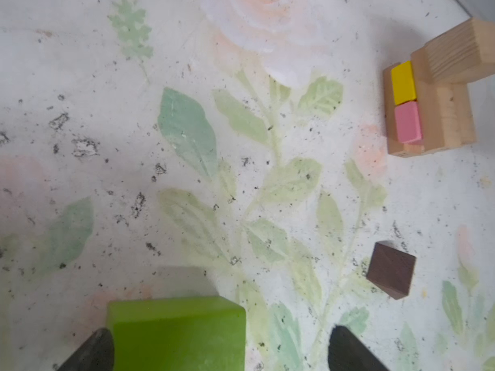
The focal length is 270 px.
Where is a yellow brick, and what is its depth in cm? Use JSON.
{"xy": [404, 92], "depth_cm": 22.2}
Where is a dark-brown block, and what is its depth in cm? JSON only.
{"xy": [391, 270], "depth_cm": 20.9}
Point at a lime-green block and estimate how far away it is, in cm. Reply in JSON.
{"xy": [180, 339], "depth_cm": 12.0}
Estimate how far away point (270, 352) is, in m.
0.168
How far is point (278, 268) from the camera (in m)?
0.177
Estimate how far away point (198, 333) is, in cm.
12.3
